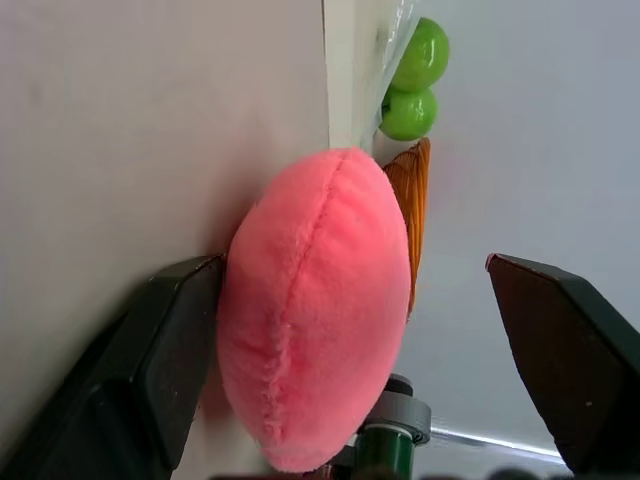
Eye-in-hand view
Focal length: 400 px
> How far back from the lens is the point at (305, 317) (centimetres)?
It's 7.8 centimetres away.
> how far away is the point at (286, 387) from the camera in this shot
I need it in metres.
Somewhere near 0.081 metres.
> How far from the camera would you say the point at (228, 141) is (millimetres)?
Roughly 106 millimetres from the viewpoint.
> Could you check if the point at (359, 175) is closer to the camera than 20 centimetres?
yes
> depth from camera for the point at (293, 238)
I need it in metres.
Approximately 0.079 metres.
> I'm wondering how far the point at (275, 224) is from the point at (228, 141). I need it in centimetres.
Straight line: 3.5 centimetres.
